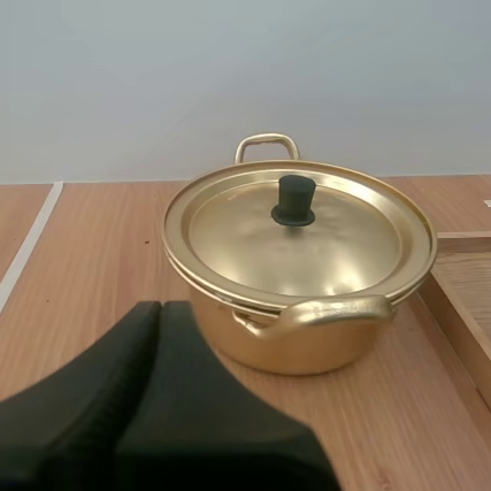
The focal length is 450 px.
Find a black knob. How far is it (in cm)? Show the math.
Position in the image: (292, 199)
Endpoints: (292, 226), (294, 175)
Apparent span = √((294 - 292)² + (226 - 175)²) = 51 px
Physical span ≈ 3.1 cm
Distance from the camera = focal length × physical span / apparent span = 450 × 3.1 / 51 = 27.4 cm
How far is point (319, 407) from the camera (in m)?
0.26
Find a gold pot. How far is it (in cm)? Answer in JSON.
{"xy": [301, 278], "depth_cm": 24.5}
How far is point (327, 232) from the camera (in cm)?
27.4
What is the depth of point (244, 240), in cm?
27.3
